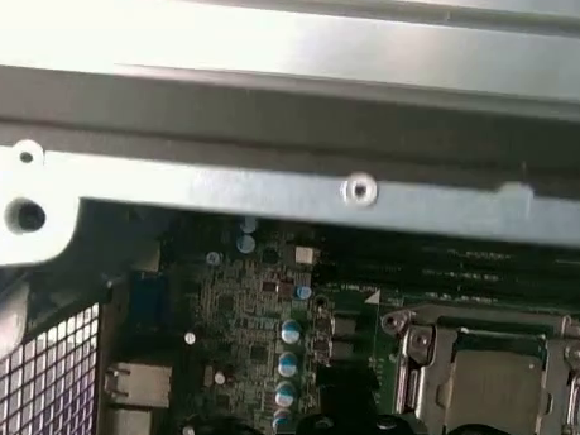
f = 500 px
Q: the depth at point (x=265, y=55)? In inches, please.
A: It's about 9.4 inches away.
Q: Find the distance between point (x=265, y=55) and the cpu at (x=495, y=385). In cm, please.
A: Somewhere around 18.6 centimeters.
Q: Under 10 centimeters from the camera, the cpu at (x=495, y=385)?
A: No
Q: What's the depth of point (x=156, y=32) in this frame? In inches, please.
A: Around 9.3 inches.
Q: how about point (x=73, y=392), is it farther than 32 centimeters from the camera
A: No
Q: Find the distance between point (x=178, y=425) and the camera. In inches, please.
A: 9.2 inches or so.
